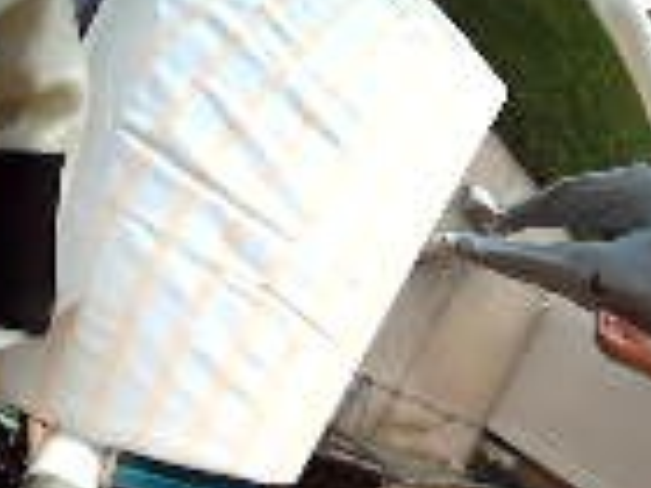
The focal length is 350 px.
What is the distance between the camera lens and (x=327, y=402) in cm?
44.9

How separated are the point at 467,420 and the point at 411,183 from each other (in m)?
1.509

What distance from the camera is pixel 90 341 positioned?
35.1 centimetres

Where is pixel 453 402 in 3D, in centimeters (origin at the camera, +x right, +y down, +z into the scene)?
(58.3, 73.8, 145.2)

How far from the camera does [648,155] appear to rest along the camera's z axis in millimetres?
1920

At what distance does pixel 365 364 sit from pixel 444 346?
385 millimetres

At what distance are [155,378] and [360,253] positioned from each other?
290 mm

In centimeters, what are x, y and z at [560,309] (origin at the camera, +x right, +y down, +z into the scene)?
(125.2, 32.0, 158.3)

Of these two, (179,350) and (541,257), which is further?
(541,257)

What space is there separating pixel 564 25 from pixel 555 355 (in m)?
1.861

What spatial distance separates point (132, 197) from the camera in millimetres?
363

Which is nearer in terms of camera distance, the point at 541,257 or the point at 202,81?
the point at 202,81

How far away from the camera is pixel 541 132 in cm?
149.8

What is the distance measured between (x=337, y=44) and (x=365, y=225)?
0.236 metres

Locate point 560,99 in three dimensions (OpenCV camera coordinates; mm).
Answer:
(1177, -822, 1538)

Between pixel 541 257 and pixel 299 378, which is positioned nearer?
pixel 299 378

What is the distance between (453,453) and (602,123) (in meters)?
2.136

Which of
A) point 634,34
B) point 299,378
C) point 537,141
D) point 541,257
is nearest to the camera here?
point 299,378

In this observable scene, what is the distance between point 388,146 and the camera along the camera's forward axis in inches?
18.07

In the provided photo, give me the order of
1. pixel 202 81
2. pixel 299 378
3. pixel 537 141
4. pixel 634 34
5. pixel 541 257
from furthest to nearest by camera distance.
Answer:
1. pixel 634 34
2. pixel 537 141
3. pixel 541 257
4. pixel 299 378
5. pixel 202 81

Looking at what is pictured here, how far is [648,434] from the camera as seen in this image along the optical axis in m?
0.853

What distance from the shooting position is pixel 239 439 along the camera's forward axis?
0.409m

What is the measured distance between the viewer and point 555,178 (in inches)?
60.94
